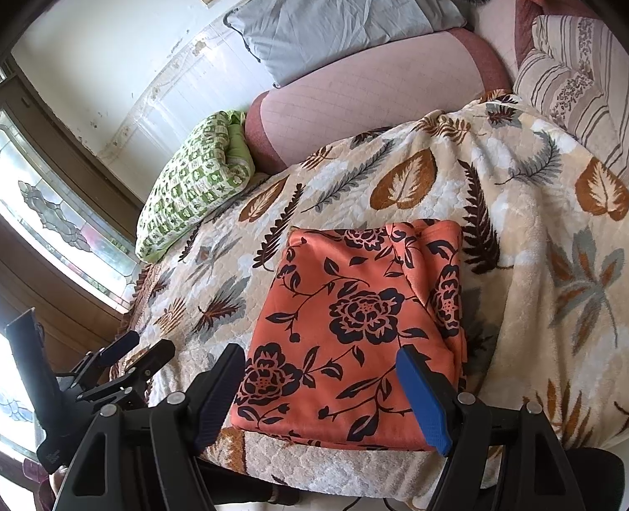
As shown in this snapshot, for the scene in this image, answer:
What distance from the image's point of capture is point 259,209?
60.7cm

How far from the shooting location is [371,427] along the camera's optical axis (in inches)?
5.84

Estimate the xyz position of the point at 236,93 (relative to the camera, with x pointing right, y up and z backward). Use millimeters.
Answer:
(-302, 636, -814)

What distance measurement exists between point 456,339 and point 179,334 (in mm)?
473

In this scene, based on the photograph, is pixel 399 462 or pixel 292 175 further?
pixel 292 175

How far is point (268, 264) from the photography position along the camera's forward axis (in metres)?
0.45

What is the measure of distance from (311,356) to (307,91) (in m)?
0.67

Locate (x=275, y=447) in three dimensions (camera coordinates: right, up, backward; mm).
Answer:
(-47, -223, -233)

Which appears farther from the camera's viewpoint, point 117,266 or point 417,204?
point 117,266

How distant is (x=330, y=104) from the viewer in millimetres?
587

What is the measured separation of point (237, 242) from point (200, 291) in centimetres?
13.9

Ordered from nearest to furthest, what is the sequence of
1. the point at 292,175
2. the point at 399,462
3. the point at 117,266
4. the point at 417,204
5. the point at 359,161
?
the point at 399,462 → the point at 417,204 → the point at 359,161 → the point at 292,175 → the point at 117,266

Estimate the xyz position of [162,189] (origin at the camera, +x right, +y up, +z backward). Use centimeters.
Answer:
(-48.5, 22.2, -69.4)

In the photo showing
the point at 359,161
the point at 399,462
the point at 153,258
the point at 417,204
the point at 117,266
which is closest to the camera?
the point at 399,462

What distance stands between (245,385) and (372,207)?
324 millimetres

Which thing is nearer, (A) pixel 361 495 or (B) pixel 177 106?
(A) pixel 361 495

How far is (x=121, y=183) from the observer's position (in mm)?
1054

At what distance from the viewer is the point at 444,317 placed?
194mm

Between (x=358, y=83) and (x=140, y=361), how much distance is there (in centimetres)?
70.1

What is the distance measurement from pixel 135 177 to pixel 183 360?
1228 millimetres

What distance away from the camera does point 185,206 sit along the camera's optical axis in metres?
0.67

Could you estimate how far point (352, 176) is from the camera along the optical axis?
1.612 feet

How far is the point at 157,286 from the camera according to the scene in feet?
2.25
